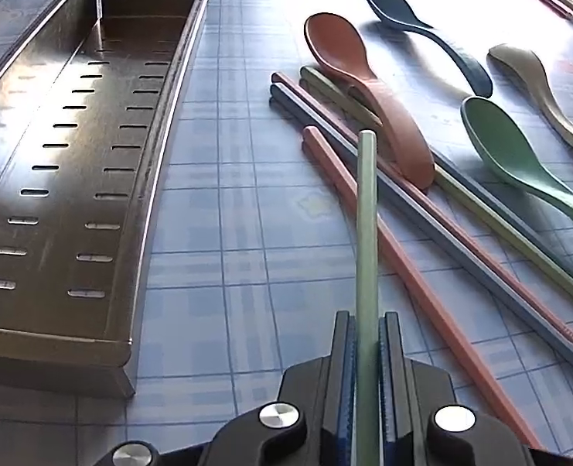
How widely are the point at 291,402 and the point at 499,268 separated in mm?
125

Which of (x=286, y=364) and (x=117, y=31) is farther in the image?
(x=117, y=31)

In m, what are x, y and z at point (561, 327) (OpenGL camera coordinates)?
(0.105, -0.039, -0.161)

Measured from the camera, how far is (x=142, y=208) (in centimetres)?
13.7

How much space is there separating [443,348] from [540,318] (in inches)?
1.67

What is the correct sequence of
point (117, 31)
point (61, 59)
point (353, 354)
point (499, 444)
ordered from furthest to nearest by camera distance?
point (117, 31)
point (61, 59)
point (353, 354)
point (499, 444)

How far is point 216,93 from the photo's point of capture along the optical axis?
0.251 m

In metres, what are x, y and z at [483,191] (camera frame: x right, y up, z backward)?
(0.091, 0.019, -0.207)

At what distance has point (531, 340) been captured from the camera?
162 millimetres

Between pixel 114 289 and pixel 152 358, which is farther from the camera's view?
pixel 152 358

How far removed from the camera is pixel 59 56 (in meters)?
0.249

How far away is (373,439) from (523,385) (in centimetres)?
8.1

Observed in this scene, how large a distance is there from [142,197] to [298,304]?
0.065 m

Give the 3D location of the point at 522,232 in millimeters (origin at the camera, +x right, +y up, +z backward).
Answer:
(104, -1, -194)

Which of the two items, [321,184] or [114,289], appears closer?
[114,289]

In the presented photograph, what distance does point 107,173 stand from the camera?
0.664 feet

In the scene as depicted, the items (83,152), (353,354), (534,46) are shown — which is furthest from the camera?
(534,46)

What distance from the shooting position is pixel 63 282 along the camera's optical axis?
0.163 meters

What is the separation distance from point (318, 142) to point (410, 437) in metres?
0.162

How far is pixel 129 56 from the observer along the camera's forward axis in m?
0.271

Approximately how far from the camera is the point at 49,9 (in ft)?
0.747

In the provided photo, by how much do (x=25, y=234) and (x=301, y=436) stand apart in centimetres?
14.9

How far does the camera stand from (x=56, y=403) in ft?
0.436
